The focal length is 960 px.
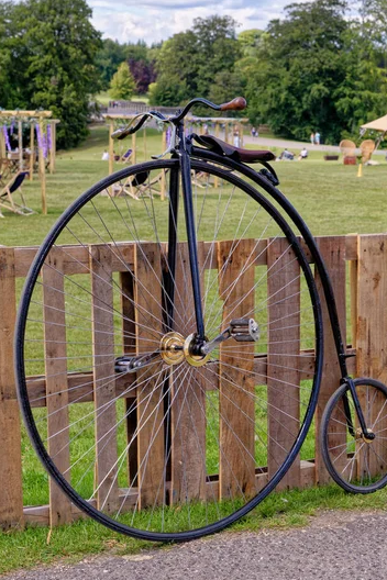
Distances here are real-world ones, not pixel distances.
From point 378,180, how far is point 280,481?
1153 inches

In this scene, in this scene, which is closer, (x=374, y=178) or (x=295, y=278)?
(x=295, y=278)

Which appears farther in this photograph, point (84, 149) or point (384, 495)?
point (84, 149)

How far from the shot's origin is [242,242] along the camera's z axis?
13.4 feet

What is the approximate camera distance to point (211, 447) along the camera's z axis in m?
5.30

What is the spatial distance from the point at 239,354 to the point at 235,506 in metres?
0.67

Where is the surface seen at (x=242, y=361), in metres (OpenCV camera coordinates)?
(0.22, 0.32, 4.21)

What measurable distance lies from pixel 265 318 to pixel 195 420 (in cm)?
533

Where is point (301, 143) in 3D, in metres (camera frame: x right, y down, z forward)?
(8.97, -12.16, 79.00)

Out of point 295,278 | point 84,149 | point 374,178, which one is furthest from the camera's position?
point 84,149

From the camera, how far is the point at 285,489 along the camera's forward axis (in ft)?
14.4

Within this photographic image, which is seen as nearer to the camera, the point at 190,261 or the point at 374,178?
the point at 190,261

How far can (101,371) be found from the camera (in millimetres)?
3918

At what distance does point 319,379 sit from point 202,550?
94cm

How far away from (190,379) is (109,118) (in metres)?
18.8

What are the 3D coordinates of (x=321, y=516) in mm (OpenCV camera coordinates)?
(549, 973, 4100)

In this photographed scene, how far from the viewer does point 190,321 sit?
4099mm

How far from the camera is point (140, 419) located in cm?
399

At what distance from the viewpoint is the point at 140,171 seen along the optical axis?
3691 mm

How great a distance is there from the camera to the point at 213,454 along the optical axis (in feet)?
16.9

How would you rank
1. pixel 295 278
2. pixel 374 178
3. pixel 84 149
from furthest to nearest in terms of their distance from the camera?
pixel 84 149 > pixel 374 178 > pixel 295 278

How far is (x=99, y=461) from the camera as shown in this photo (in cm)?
397

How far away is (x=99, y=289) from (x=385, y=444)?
1.68 meters
